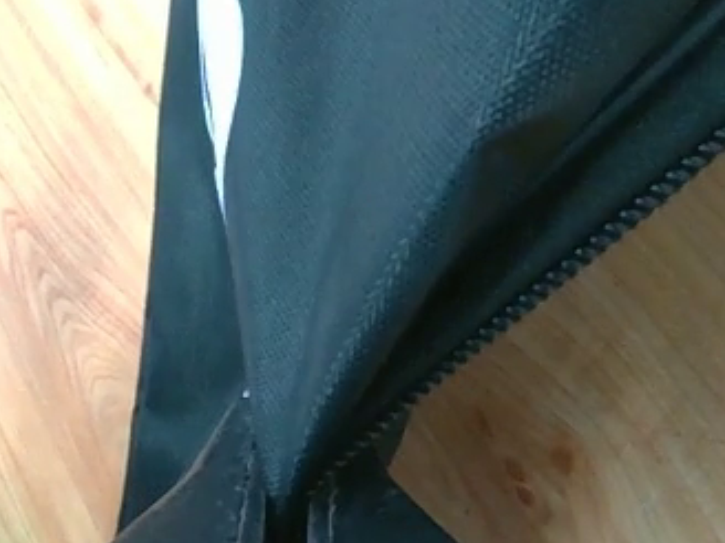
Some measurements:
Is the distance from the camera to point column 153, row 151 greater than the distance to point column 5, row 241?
nope

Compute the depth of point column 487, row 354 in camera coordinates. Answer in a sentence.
In camera coordinates, point column 487, row 354 has a depth of 0.188 metres.

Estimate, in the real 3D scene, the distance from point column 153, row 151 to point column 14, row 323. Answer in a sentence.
The actual distance between point column 153, row 151 and point column 14, row 323 is close to 0.100 metres.

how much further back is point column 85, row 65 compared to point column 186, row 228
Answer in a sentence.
Point column 85, row 65 sits deeper in the scene than point column 186, row 228, by 0.044 metres.

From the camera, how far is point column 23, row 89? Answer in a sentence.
From where the picture was taken, point column 23, row 89 is about 0.310 metres away.

